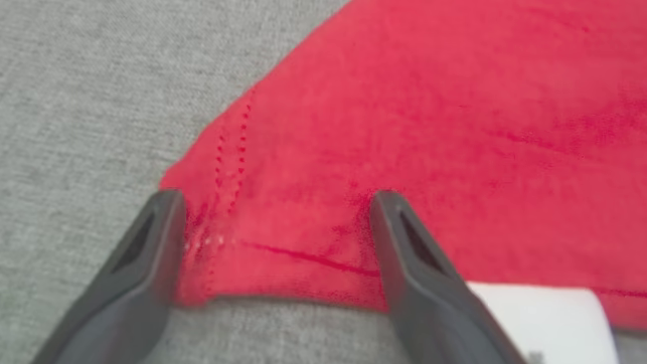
[request] Measure how much further back the point at (256, 241) is relative to the point at (456, 339). Measure in m. No need to be exact. Use a full sentence.
[reply] In this image, the point at (256, 241) is behind the point at (456, 339) by roughly 0.03m.
[request] I need to know which is nearer the camera, the point at (533, 204) or the point at (122, 8). Use a full sentence.
[reply] Out of the point at (533, 204) and the point at (122, 8), closest to the camera is the point at (533, 204).
[request] Which is closer to where the photo was taken from, the point at (568, 101) or the point at (627, 3)? Use a full sentence.
[reply] The point at (568, 101) and the point at (627, 3) differ in depth, and the closer of them is the point at (568, 101).
[request] How far is the point at (452, 150) from me, looking through this camera? Measure in m. No need to be exact. Use a full sentence.
[reply] The z-distance from the camera to the point at (452, 150) is 0.12m.
[request] Please give distance of the point at (456, 339) from the point at (256, 241). Measure in m. No need to be exact. Use a full sentence.
[reply] The real-world distance between the point at (456, 339) and the point at (256, 241) is approximately 0.05m.
